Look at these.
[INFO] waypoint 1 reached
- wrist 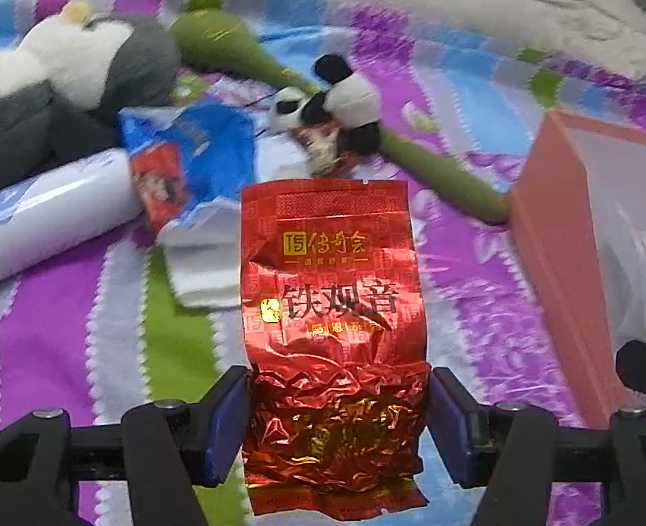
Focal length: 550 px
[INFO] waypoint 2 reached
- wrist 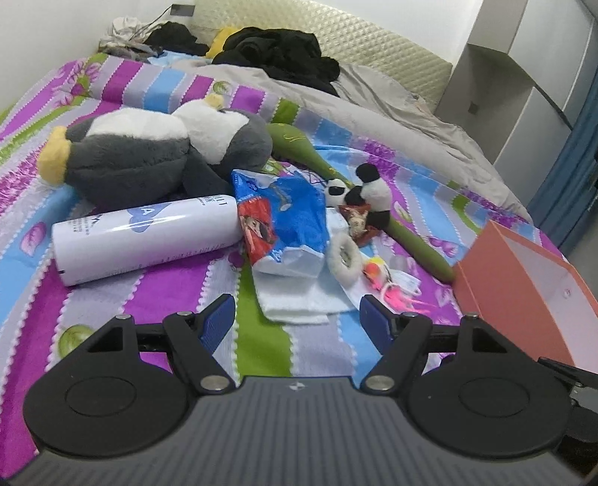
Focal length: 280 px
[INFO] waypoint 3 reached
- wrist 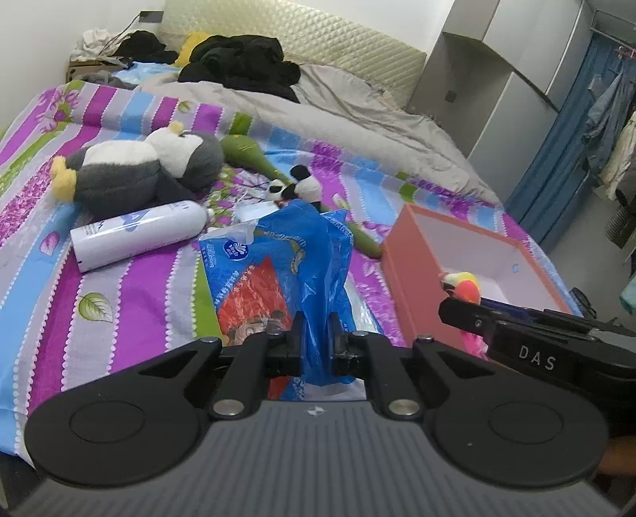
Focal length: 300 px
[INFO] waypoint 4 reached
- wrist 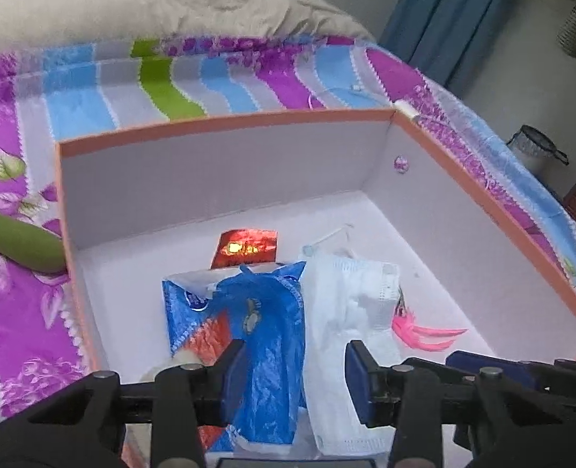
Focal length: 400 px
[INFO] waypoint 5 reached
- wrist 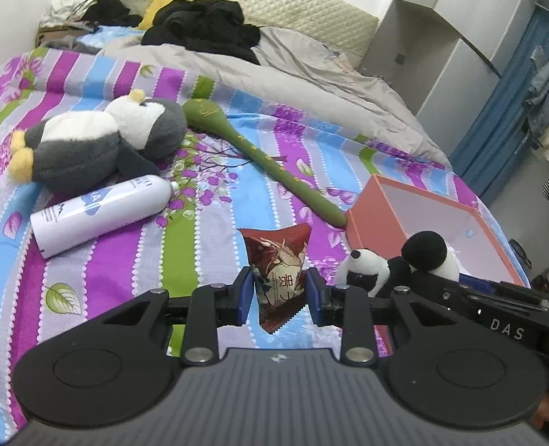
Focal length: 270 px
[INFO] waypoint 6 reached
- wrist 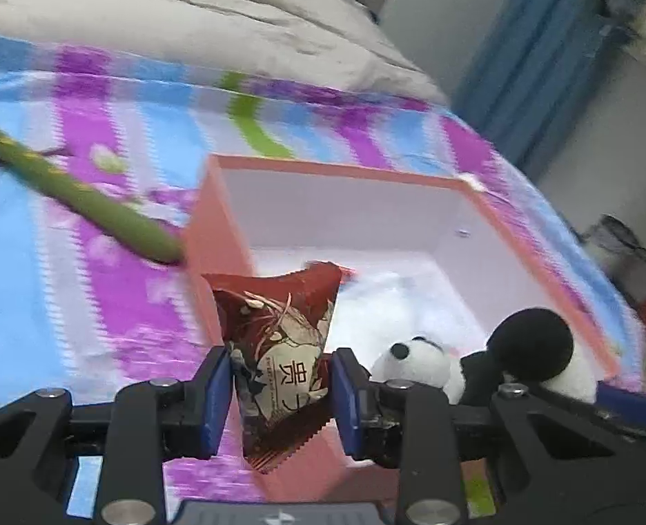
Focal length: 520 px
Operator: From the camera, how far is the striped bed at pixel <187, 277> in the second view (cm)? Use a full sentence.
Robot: Measured from the camera, the striped bed at pixel <187, 277> in the second view is 26.8 centimeters away.
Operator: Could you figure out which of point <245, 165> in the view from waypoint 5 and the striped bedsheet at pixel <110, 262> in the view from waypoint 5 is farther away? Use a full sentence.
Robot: Ranking point <245, 165> in the view from waypoint 5 and the striped bedsheet at pixel <110, 262> in the view from waypoint 5 by depth, the farther comes out as point <245, 165> in the view from waypoint 5.
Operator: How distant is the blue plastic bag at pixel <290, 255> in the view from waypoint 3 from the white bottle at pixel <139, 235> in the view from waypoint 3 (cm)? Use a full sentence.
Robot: As the crow flies, the white bottle at pixel <139, 235> in the view from waypoint 3 to the blue plastic bag at pixel <290, 255> in the view from waypoint 3 is 30.2 centimeters.
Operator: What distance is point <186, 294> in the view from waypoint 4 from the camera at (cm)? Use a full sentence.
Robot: In camera coordinates, point <186, 294> in the view from waypoint 4 has a depth of 29.3 centimeters.
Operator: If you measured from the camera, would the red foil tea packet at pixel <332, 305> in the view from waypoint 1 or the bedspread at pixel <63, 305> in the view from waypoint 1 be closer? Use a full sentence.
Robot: The nearer to the camera, of the red foil tea packet at pixel <332, 305> in the view from waypoint 1 and the bedspread at pixel <63, 305> in the view from waypoint 1, is the red foil tea packet.
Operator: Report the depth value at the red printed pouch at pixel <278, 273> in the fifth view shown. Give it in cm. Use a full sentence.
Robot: Judging by eye, the red printed pouch at pixel <278, 273> in the fifth view shown is 14.4 centimeters from the camera.
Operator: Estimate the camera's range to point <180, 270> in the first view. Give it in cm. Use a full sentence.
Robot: In camera coordinates, point <180, 270> in the first view has a depth of 38.5 centimeters.
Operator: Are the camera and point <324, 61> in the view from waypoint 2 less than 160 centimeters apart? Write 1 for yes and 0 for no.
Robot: 1
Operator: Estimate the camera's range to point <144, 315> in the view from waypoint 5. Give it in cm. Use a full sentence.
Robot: Along the camera's viewing axis, point <144, 315> in the view from waypoint 5 is 7.5 centimeters out.
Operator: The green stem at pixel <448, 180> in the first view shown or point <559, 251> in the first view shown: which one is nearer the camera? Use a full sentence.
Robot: Of the green stem at pixel <448, 180> in the first view shown and point <559, 251> in the first view shown, the one in front from the camera's view is point <559, 251> in the first view shown.
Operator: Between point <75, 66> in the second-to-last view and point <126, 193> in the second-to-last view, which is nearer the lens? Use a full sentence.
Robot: Between point <126, 193> in the second-to-last view and point <75, 66> in the second-to-last view, the one more in the foreground is point <126, 193> in the second-to-last view.
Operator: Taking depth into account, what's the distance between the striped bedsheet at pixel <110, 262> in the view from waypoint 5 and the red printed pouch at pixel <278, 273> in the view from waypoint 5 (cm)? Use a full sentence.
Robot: The 3D distance between the striped bedsheet at pixel <110, 262> in the view from waypoint 5 and the red printed pouch at pixel <278, 273> in the view from waypoint 5 comes to 26.6 centimeters.
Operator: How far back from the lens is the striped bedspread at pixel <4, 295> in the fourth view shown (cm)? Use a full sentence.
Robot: In camera coordinates, the striped bedspread at pixel <4, 295> in the fourth view shown has a depth of 28.2 centimeters.
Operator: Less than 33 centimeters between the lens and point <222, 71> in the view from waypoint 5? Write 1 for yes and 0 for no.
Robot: 0
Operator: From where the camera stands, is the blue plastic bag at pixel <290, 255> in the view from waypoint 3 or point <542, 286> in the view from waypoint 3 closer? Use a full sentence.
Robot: Checking the blue plastic bag at pixel <290, 255> in the view from waypoint 3 against point <542, 286> in the view from waypoint 3, the one with less depth is the blue plastic bag at pixel <290, 255> in the view from waypoint 3.
